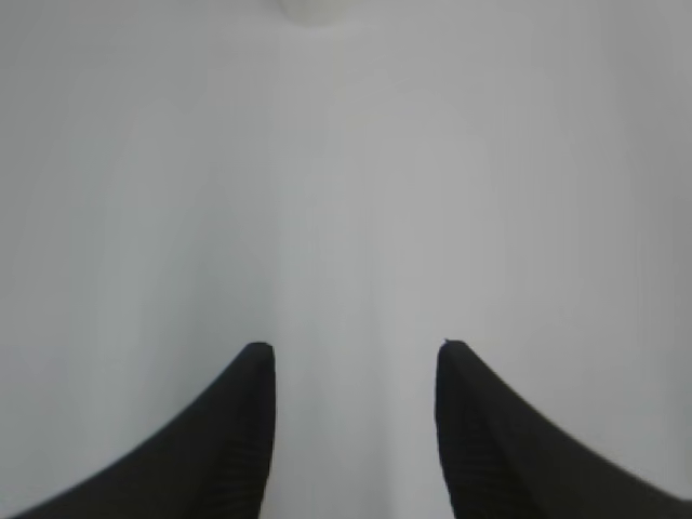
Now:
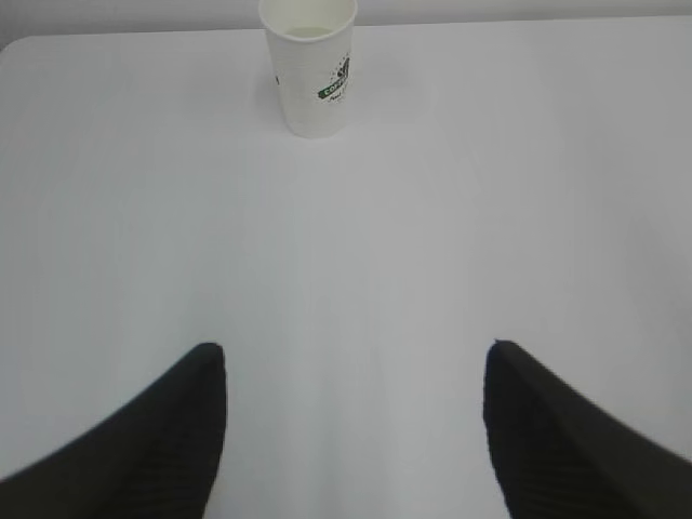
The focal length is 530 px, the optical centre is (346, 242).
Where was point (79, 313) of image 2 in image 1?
[64, 231]
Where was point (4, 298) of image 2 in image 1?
out of view
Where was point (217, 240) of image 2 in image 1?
[208, 150]
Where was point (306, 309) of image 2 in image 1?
[307, 230]
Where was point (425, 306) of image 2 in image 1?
[434, 228]
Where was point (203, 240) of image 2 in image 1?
[193, 150]
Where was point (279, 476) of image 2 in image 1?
[282, 403]
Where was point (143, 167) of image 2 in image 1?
[120, 59]
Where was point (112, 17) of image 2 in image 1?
out of view
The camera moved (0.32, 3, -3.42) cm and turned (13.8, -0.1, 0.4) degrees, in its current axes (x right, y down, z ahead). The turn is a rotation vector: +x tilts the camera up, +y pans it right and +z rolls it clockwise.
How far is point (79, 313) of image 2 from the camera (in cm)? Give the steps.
In image 1: (64, 231)
Lens distortion: small
Without the rotation = (64, 231) rotated by (-13.8, 0.1, -0.4) degrees = (59, 363)
Disparity in y = 363 - 313 = 50 px
Pixels from centre = 363 - 242 = 121 px
Depth = (focal length × move down - pixels from centre × move ahead) / disparity = (530 × 3 - 121 × (-3.42)) / 50 = (1590 - (-413.82)) / 50 = 2003.82 / 50 = 40.1 cm
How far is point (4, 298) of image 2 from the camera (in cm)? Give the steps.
In image 1: out of view, so can't triangulate
Depth ≈ 40.5 cm
